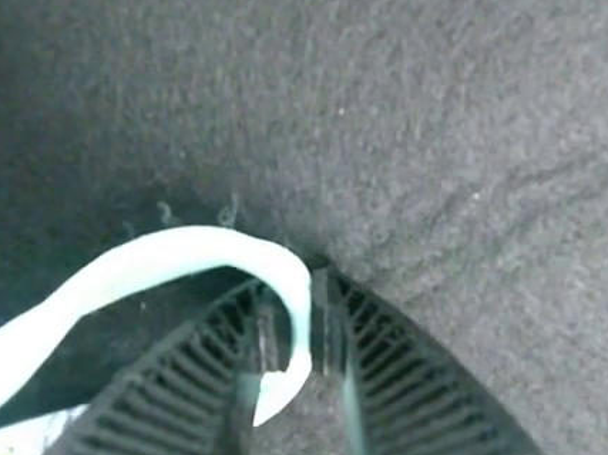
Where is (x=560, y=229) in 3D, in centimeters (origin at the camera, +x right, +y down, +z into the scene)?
(5.6, 0.0, 13.9)

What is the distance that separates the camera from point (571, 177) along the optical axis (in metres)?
0.134

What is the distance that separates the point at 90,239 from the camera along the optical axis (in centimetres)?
13.6

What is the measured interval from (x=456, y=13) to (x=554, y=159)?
0.037 meters

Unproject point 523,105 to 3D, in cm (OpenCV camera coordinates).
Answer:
(4.4, -2.4, 12.7)

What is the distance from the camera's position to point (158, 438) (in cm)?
9.1

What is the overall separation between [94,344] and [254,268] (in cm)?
4.3

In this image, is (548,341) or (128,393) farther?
(548,341)

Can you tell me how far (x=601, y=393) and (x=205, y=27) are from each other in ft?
0.405

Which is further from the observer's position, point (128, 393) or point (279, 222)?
point (279, 222)

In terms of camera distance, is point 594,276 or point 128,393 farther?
point 594,276

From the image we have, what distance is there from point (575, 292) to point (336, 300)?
2.37 inches

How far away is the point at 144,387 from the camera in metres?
0.099

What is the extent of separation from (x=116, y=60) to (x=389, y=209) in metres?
0.062

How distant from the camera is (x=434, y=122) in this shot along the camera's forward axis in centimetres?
12.8

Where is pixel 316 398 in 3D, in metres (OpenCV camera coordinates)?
(0.003, 0.039, 0.150)

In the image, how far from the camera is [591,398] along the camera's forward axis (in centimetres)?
15.6

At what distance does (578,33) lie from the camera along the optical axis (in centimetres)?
12.2

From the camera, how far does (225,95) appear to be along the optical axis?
125 millimetres

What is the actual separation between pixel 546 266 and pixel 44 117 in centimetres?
11.0

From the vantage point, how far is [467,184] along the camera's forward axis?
133mm
